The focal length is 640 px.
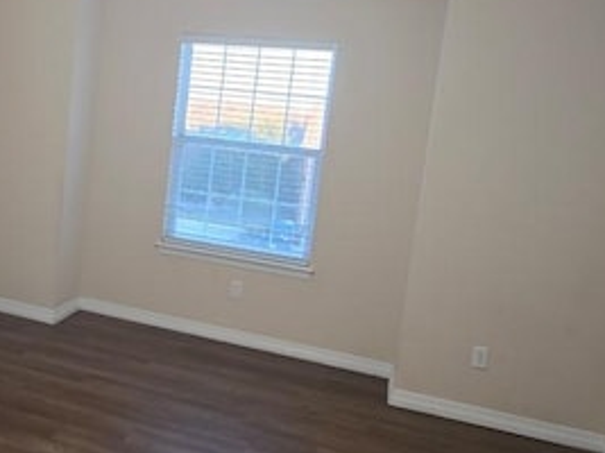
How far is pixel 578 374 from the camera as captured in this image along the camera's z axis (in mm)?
3839

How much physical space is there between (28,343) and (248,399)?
55.9 inches

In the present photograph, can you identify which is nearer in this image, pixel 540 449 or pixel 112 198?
pixel 540 449

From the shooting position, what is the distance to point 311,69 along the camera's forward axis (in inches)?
163

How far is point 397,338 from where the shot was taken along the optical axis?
166 inches

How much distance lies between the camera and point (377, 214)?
4.21 meters

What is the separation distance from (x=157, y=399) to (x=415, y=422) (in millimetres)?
1404

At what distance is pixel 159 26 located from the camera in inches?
164

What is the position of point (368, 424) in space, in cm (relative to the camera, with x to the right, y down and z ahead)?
(29, 104, 364)

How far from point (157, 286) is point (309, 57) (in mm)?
1875

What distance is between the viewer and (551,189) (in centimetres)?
370

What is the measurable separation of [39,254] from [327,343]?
6.60 feet

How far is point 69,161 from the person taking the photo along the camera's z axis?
408 centimetres

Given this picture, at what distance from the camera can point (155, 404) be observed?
3.39 metres

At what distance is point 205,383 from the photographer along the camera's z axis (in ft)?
12.3

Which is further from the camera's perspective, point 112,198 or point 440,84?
point 112,198

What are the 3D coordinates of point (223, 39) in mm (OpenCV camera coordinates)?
(-539, -1230, 4122)

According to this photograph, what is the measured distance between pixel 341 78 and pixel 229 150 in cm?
85

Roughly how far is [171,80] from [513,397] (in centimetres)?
276

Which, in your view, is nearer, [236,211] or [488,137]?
[488,137]

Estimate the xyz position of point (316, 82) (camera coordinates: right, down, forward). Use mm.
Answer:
(50, -920, 4137)
